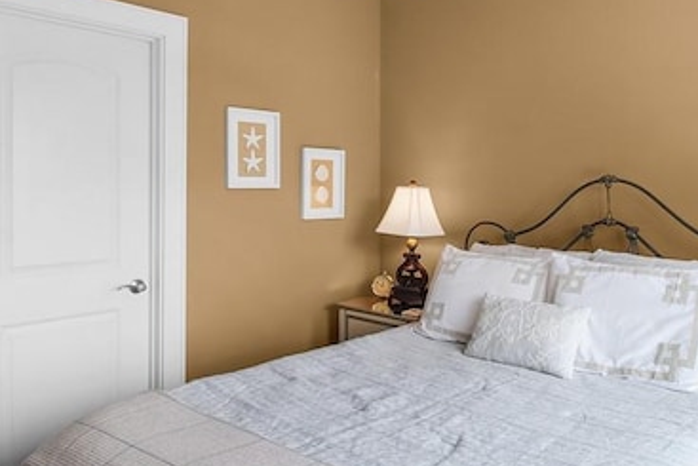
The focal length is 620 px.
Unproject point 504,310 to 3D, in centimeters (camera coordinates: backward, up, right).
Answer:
(-231, -29, 59)

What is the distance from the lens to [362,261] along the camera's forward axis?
153 inches

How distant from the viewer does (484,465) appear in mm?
1448

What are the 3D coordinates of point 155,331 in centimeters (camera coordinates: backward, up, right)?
(-300, -44, -87)

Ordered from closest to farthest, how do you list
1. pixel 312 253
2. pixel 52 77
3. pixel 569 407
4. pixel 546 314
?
pixel 569 407 < pixel 546 314 < pixel 52 77 < pixel 312 253

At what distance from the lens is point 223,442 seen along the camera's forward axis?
1.63 m

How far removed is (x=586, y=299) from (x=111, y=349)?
6.67 feet

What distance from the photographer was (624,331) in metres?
2.07

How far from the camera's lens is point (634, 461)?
1.40 meters

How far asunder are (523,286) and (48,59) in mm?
2108

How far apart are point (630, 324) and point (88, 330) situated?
2203 mm

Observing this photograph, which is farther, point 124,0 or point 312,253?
point 312,253

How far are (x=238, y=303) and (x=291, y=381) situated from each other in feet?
3.95

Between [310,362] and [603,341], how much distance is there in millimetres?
1055

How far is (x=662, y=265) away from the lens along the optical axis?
2.28m

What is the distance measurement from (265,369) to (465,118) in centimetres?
184

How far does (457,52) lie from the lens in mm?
3394

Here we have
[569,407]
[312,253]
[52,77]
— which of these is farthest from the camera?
[312,253]

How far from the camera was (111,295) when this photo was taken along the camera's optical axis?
2872mm

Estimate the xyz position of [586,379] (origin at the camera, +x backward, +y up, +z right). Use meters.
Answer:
(-2.04, -0.49, 0.81)

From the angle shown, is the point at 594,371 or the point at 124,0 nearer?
the point at 594,371

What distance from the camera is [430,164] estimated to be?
3581 millimetres

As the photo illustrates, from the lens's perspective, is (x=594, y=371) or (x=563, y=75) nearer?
(x=594, y=371)
